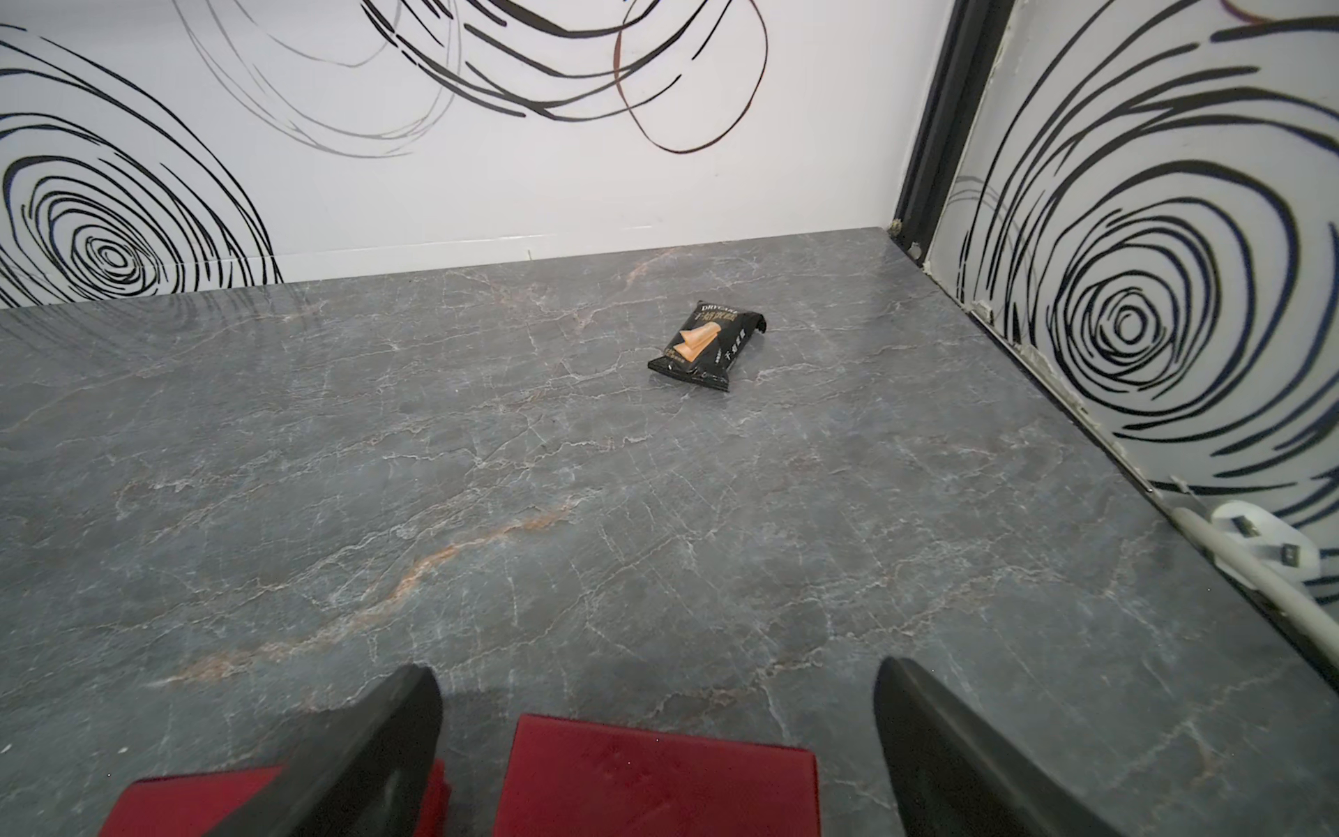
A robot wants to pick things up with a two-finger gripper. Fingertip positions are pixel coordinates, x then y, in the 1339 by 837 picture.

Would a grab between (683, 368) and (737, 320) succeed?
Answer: No

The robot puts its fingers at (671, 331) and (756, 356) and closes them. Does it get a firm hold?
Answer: Yes

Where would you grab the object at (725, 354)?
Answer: [[667, 333], [754, 359]]

